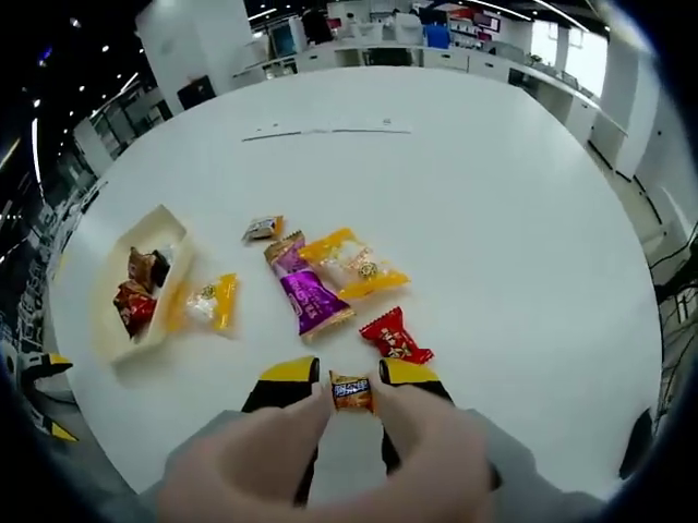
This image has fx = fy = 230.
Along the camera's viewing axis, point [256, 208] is 235 mm out.
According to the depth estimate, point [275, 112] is 412 mm from the camera.
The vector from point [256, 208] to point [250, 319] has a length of 127 mm.
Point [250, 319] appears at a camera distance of 167 mm.
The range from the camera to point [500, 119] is 330 mm.
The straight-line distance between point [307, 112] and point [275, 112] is 92 mm.
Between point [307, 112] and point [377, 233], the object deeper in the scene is point [307, 112].
